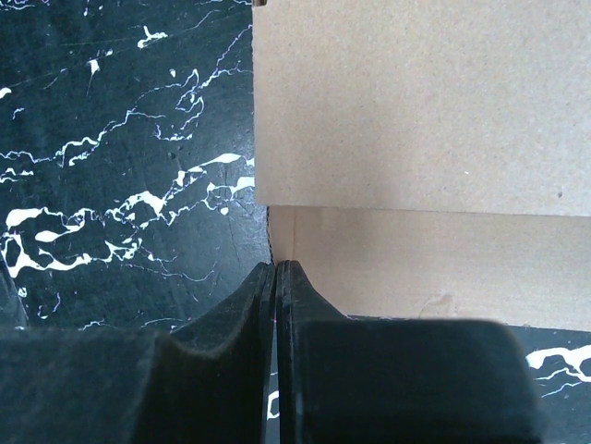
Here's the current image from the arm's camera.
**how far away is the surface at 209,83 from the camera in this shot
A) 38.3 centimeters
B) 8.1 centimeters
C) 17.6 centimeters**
C

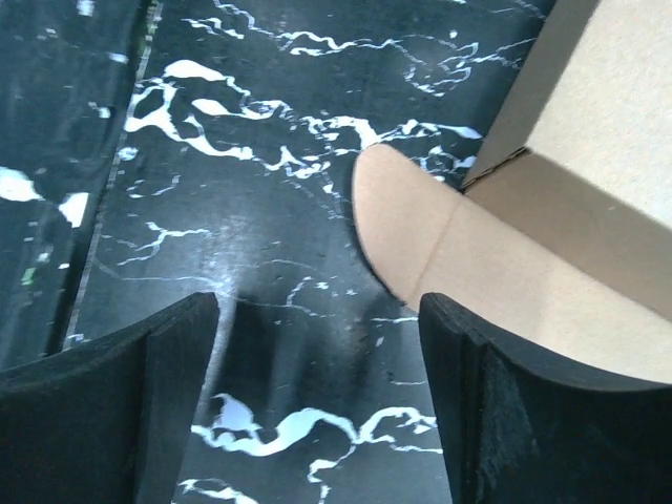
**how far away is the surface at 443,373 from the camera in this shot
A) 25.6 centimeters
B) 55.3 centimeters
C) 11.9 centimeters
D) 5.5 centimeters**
C

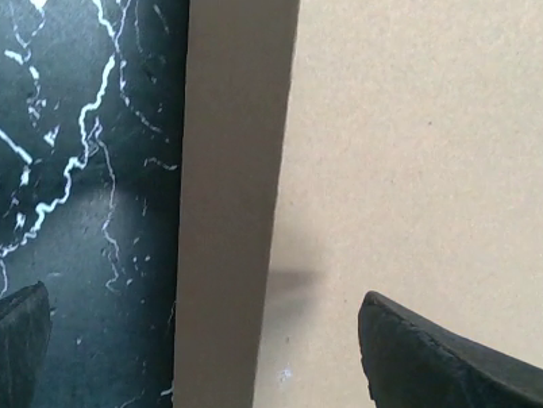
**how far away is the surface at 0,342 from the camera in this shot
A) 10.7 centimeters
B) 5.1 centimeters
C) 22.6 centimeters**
A

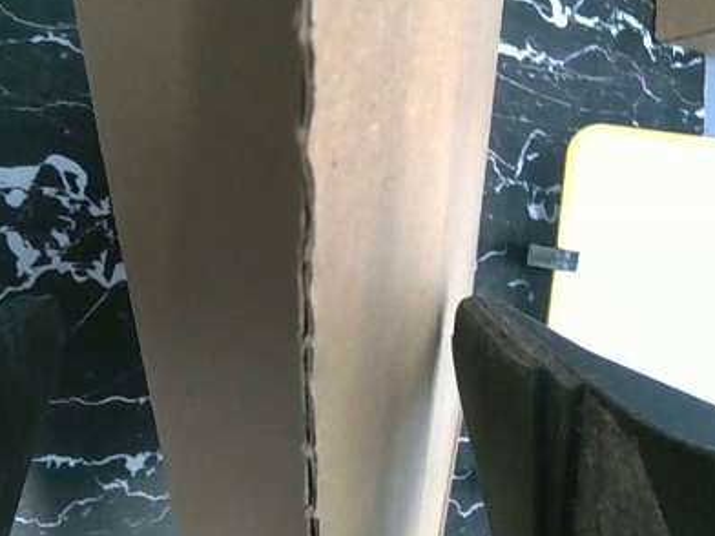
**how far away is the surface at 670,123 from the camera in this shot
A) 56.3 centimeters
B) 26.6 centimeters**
A

